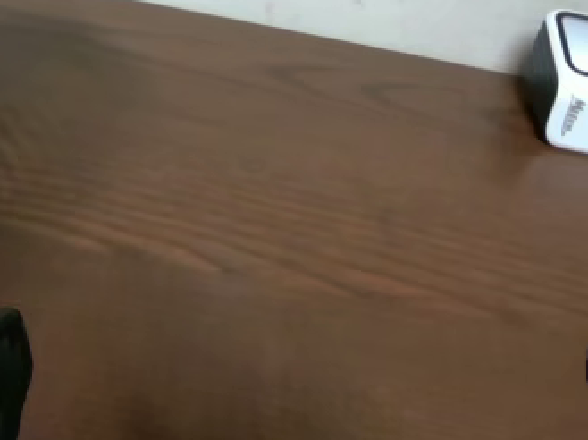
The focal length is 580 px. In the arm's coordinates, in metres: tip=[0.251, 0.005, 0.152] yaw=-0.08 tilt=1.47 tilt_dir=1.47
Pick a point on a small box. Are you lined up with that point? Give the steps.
Small box: at (587, 77)
Going straight down, the gripper lands: below the image
Gap right in the image ≈ 0.244 m
Gap up in the image ≈ 0.354 m
Image right, in the arm's axes = (cos(yaw), sin(yaw)) = (cos(-0.08), sin(-0.08)) = (0.997, -0.080)
Image up, in the arm's axes = (-sin(yaw), cos(yaw)) = (0.080, 0.997)
Move = gap right × image right + gap up × image up = 0.244 × (0.997, -0.080) + 0.354 × (0.080, 0.997) = (0.272, 0.333) m
Goal = tip + move = (0.251, 0.005) + (0.272, 0.333) = (0.523, 0.338) m
Distance to move = √(0.272² + 0.333²) = 0.430 m
Lined up (within 0.02 m)? 0.430 ≥ 0.02, so no
